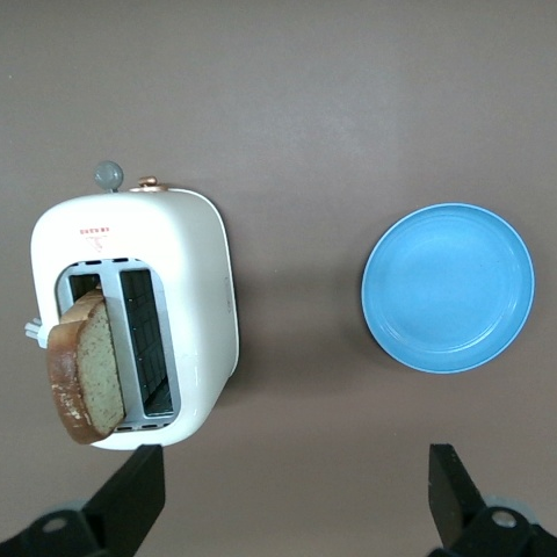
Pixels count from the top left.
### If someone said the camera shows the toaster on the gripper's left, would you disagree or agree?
agree

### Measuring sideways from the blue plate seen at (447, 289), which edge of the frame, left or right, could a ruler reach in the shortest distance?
right

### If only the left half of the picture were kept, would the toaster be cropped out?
no

